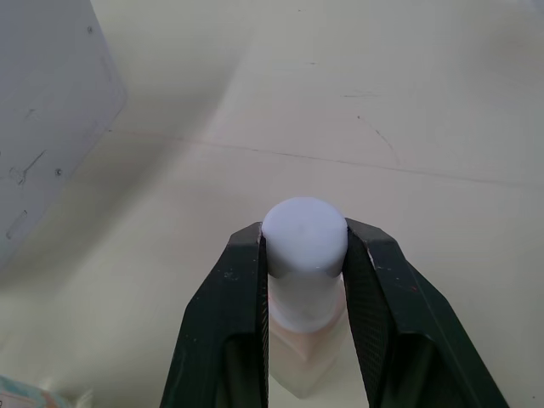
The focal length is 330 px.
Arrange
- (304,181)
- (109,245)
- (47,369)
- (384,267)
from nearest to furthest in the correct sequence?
1. (384,267)
2. (47,369)
3. (109,245)
4. (304,181)

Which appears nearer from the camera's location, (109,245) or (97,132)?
(109,245)

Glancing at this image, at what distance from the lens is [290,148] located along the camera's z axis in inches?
10.36

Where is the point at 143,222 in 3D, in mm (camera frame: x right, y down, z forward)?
(-85, 14, 218)

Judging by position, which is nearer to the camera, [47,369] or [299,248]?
[299,248]

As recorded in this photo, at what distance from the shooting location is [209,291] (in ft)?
0.214

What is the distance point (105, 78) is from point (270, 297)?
9.89 inches

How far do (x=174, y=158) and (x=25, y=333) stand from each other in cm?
14.2

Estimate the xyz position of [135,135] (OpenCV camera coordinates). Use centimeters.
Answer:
(-11.3, -5.3, 27.2)

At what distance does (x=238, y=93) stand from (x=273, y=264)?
0.834 ft

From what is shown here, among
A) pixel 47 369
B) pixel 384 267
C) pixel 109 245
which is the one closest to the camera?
pixel 384 267

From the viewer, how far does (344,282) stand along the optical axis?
0.294 ft

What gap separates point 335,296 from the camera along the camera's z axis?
0.097 meters

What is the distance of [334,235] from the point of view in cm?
8.4

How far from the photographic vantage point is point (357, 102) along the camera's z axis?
30.1 cm

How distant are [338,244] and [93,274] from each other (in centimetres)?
16.8

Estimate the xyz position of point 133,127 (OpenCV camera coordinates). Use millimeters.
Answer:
(-118, -61, 278)

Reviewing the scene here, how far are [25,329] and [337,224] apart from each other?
18.2cm

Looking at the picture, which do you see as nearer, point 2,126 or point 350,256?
point 350,256

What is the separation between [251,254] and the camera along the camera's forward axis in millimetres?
75

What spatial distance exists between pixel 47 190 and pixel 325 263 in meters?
0.218

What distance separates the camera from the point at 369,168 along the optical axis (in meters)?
0.249

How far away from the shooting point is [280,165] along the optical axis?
252mm
